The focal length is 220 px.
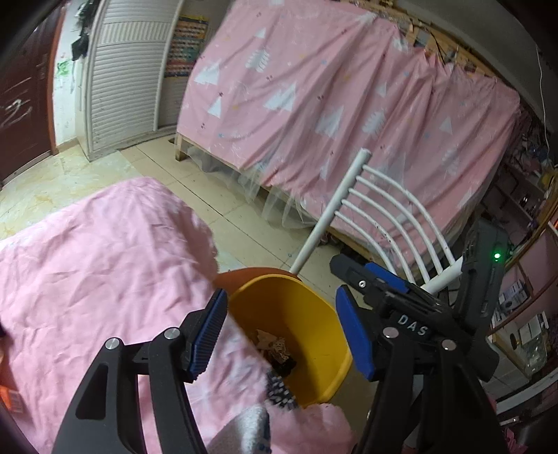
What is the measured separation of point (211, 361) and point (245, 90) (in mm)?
1402

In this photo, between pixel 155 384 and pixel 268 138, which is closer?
pixel 155 384

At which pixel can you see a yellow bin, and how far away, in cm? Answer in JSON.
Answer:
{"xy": [307, 325], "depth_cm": 42.9}

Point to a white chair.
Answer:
(377, 196)

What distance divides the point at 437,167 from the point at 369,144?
15.83 inches

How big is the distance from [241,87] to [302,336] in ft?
4.479

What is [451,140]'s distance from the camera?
0.762 meters

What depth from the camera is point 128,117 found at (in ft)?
4.398

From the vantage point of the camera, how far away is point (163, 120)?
1.740 m

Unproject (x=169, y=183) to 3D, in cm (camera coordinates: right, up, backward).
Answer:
(-81.5, 40.2, -139.4)

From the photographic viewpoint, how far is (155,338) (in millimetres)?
67

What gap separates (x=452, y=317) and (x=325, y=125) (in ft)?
3.948

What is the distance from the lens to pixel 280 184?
4.036ft

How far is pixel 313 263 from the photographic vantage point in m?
1.339

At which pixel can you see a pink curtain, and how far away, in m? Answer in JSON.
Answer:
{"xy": [331, 98], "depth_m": 0.996}

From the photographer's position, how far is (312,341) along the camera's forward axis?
1.410 feet

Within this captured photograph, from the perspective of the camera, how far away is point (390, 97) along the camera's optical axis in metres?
0.836

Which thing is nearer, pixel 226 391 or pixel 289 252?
pixel 226 391

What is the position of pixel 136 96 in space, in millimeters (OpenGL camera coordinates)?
(-1264, 1241, -1253)

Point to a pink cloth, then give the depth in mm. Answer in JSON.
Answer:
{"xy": [98, 265], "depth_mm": 157}

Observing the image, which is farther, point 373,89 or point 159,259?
point 373,89
